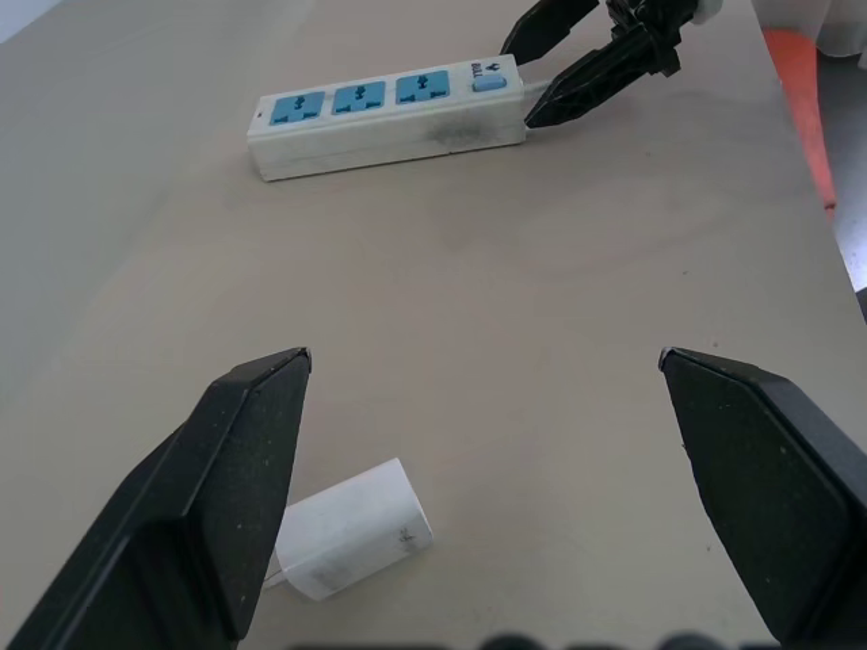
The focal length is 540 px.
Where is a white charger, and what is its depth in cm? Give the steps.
Location: (351, 530)
Opposite edges: (278, 566), (417, 500)
Apparent size = √((417 − 278)² + (566 − 500)²) = 154 px
True size ≈ 4.7 cm
Depth = focal length × true size ÷ apparent size = 540 × 4.7 ÷ 154 = 16.5 cm
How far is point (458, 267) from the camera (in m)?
0.282
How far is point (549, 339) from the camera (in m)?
0.244
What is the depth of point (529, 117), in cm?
30.4
